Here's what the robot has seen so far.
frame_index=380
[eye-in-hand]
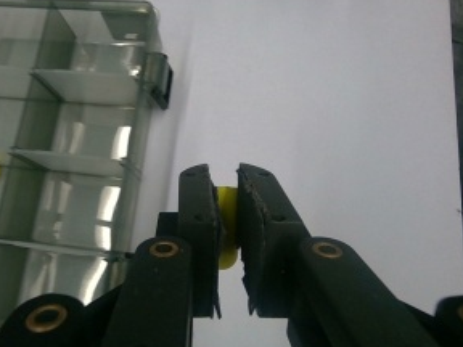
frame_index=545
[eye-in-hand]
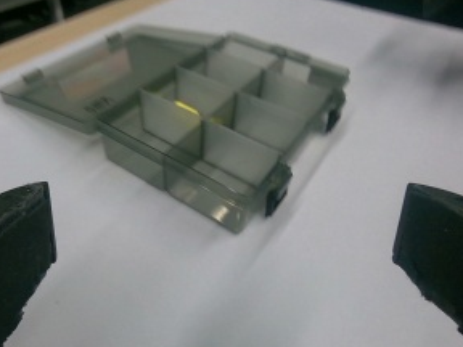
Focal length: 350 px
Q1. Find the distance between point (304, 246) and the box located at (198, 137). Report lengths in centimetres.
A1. 10.9 cm

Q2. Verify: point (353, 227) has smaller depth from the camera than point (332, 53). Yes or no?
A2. yes

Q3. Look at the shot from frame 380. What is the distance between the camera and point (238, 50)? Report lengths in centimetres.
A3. 24.2 cm

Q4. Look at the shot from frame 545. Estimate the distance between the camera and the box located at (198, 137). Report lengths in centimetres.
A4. 26.5 cm

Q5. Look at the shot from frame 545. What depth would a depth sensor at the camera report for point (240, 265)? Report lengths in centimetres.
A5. 22.8 cm

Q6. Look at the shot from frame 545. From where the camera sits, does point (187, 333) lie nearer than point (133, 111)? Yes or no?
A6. yes

